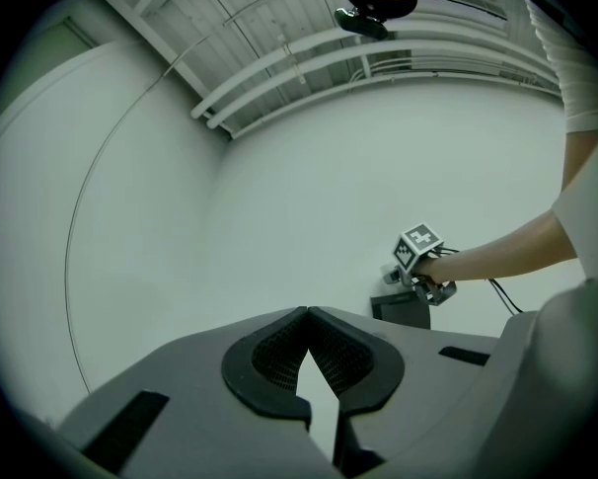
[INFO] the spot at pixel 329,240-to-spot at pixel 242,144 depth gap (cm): 55.8
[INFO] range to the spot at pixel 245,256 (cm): 72.7
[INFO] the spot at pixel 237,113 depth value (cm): 114.6
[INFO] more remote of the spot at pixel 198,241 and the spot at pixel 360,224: spot at pixel 198,241
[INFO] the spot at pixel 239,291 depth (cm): 67.6
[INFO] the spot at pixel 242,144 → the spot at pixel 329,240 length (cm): 119.8
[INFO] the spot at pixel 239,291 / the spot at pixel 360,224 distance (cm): 62.8
